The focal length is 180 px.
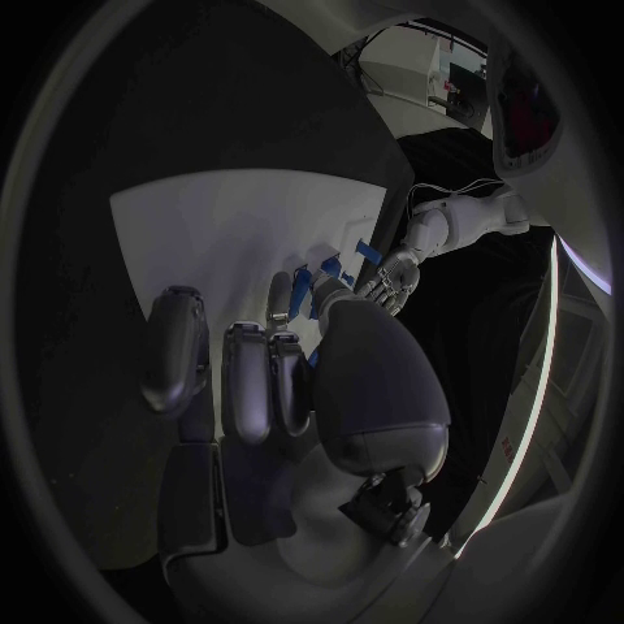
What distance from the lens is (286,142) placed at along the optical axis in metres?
0.094

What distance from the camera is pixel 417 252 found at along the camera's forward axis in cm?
34.8

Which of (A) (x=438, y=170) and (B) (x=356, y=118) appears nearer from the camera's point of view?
(B) (x=356, y=118)

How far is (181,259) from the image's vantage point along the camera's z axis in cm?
7.7

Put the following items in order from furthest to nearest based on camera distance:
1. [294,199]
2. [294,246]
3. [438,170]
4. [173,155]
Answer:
[438,170], [294,246], [294,199], [173,155]

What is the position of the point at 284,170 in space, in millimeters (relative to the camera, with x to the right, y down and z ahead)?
(-16, -77, 104)

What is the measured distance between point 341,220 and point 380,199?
0.155m

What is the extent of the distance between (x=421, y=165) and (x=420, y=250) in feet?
3.284

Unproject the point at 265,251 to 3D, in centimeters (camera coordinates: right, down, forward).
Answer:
(-3.2, -3.7, 12.7)

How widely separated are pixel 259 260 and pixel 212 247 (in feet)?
0.132

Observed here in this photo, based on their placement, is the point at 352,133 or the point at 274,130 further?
the point at 352,133

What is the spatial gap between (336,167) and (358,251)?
0.145 metres

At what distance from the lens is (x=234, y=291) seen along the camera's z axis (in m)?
0.120

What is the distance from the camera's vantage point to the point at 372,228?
31.4 centimetres

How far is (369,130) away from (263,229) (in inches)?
6.81

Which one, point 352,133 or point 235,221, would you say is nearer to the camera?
point 235,221

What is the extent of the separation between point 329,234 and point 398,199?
37.7 cm

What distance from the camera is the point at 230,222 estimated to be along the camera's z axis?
0.304 feet

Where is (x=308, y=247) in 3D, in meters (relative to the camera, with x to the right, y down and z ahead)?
(0.001, -0.052, 0.172)

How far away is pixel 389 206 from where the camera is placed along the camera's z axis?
370 millimetres

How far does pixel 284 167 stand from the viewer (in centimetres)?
10.3

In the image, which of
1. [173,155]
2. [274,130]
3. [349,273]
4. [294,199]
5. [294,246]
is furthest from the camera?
[349,273]

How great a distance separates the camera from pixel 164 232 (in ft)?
0.209
